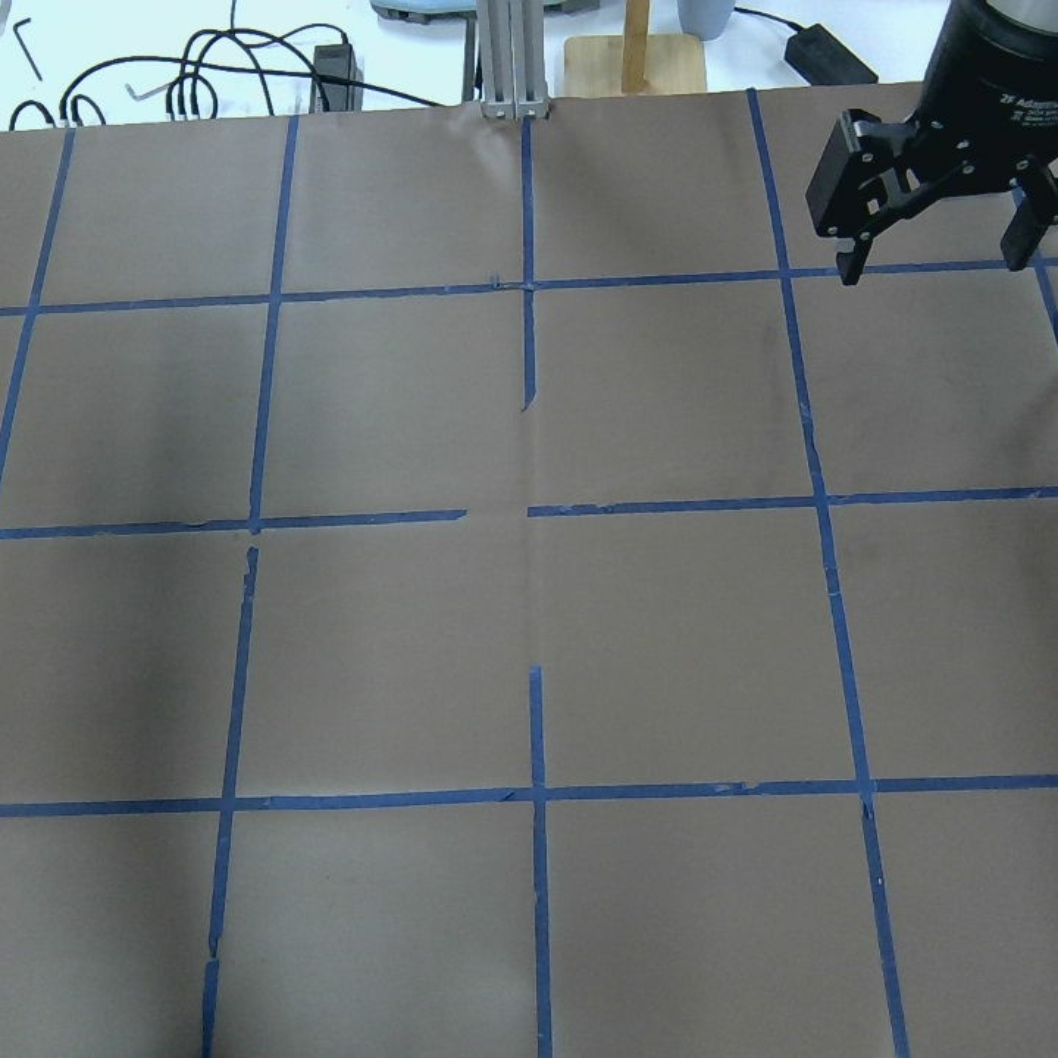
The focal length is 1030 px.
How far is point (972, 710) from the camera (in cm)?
79.7
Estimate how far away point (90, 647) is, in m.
0.86
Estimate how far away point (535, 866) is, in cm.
76.6
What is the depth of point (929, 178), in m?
0.49
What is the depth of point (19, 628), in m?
0.87
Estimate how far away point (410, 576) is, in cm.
86.6
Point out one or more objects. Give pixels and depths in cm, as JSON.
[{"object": "black power adapter", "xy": [814, 53], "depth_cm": 116.3}, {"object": "wooden mug tree", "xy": [634, 60], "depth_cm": 114.4}, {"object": "blue cup on desk", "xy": [703, 19], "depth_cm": 117.8}]
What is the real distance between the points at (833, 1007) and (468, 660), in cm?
36.4
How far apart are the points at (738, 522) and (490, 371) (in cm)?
26.6
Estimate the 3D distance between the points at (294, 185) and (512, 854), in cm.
69.2
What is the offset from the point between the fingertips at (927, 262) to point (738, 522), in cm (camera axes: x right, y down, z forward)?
-4.0, 14.3, 29.6
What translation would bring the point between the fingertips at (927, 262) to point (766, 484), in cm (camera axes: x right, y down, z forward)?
-1.2, 11.0, 31.3
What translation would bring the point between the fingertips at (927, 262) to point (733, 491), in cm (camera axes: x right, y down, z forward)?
-4.1, 11.7, 30.9
